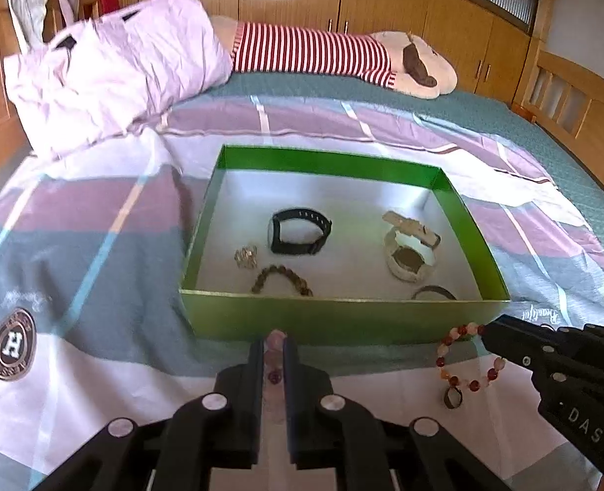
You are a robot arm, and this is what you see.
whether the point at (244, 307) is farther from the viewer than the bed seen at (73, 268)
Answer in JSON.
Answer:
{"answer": false}
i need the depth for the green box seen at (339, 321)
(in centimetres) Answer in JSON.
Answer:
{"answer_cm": 22.3}
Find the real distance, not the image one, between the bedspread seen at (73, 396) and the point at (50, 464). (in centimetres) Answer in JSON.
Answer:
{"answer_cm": 7.0}
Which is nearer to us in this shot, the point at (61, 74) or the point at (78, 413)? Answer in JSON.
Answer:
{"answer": "point at (78, 413)"}
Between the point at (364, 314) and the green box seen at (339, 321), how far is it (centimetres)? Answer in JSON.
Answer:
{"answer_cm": 2.0}
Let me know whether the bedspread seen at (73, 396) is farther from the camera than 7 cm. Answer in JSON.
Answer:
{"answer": true}
